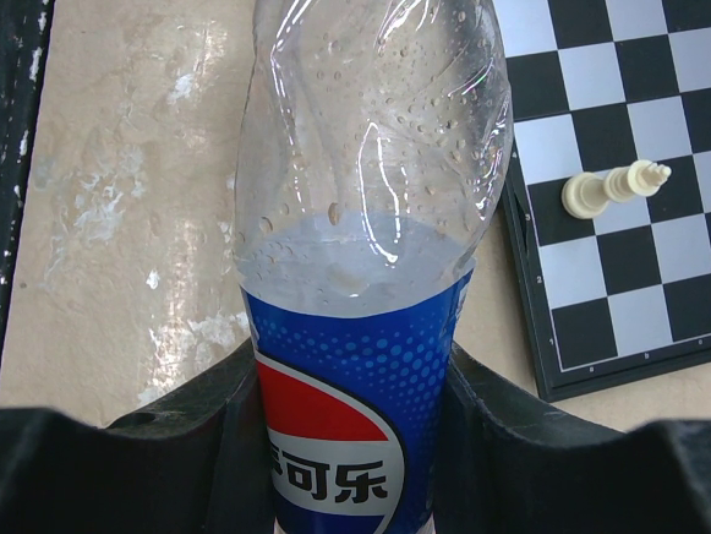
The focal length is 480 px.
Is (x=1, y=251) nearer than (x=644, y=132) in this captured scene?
Yes

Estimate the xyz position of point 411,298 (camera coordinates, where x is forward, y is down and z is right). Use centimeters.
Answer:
(8.6, 0.6, 1.0)

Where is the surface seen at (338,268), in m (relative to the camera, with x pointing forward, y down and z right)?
(0.081, 0.000, -0.003)

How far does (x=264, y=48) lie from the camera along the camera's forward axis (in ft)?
0.264

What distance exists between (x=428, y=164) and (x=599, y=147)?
23.3 cm

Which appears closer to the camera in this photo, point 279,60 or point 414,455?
point 414,455

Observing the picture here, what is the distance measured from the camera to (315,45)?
0.078 meters

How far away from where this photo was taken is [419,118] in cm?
8.3

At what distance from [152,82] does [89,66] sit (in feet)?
0.111

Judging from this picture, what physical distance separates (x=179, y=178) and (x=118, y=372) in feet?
0.363

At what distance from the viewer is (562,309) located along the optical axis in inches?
10.55

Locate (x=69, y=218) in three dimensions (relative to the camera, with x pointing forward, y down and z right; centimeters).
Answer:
(25.8, -2.6, -15.4)

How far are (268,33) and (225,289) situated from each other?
0.201 metres

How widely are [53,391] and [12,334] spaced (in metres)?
0.036

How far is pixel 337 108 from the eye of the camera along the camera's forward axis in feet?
0.258

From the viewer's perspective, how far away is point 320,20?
0.253ft

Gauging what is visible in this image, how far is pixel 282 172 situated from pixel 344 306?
2.5 centimetres

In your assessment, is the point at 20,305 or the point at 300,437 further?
the point at 20,305

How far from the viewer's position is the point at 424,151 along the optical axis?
8.4 centimetres

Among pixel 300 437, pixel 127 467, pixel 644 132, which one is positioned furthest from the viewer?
pixel 644 132

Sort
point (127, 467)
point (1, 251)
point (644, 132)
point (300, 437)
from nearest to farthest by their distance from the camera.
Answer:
point (127, 467)
point (300, 437)
point (1, 251)
point (644, 132)

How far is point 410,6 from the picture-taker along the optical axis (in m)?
0.080

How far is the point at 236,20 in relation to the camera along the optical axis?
0.891 ft
